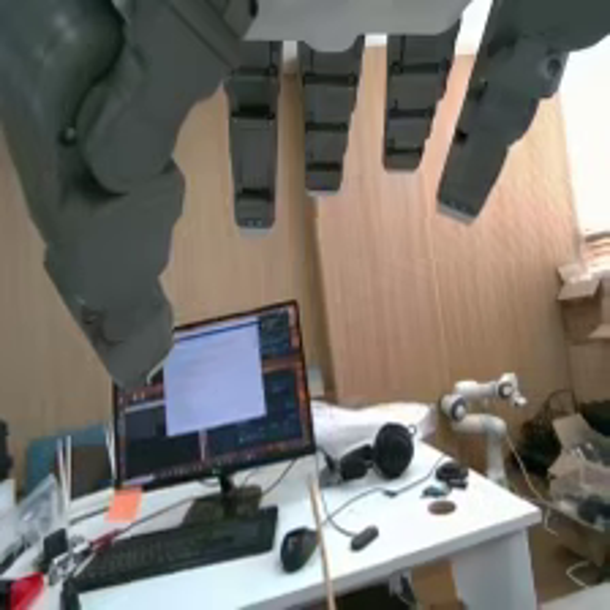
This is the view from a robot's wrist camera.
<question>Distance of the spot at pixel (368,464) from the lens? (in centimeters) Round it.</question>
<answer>105 cm</answer>
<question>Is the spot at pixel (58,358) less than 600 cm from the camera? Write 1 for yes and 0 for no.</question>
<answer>1</answer>
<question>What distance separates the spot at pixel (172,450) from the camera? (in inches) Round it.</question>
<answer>39 in</answer>
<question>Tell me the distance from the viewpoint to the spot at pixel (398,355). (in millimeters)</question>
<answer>2627 mm</answer>
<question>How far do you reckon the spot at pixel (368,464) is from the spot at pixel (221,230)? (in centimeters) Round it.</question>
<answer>208 cm</answer>
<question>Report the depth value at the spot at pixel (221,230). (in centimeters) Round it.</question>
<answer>281 cm</answer>
